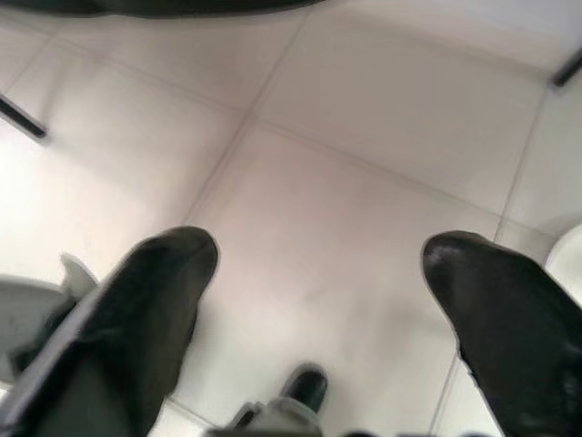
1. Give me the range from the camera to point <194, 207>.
77.1 centimetres
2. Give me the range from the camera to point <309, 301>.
66.5 centimetres
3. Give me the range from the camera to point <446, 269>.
9.3 centimetres
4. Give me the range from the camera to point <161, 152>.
83.0 centimetres
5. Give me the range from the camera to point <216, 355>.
64.7 centimetres
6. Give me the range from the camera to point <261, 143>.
83.4 centimetres
